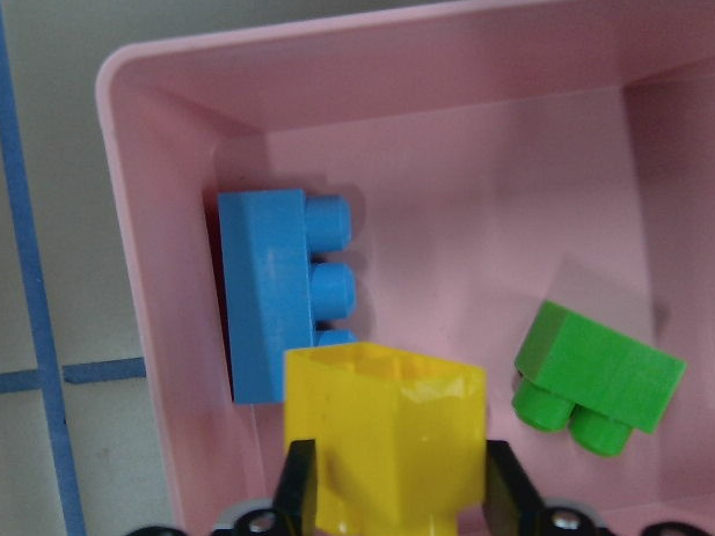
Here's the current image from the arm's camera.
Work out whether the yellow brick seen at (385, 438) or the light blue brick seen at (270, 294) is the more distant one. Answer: the light blue brick
